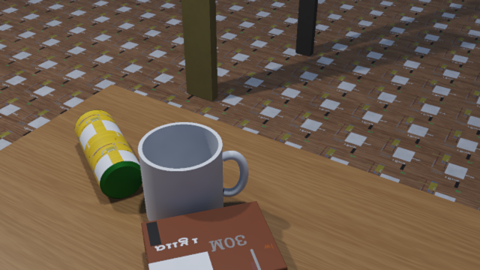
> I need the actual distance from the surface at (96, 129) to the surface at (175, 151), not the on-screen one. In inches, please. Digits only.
4
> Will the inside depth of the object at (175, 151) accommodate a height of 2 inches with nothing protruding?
yes
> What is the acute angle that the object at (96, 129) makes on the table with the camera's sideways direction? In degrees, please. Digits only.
62
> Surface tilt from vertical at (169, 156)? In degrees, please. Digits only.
0
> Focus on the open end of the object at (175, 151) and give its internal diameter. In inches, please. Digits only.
3
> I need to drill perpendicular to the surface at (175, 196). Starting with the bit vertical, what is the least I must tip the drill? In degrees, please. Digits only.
90
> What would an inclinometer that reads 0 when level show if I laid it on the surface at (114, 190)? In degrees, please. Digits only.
90
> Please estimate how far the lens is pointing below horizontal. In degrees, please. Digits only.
34
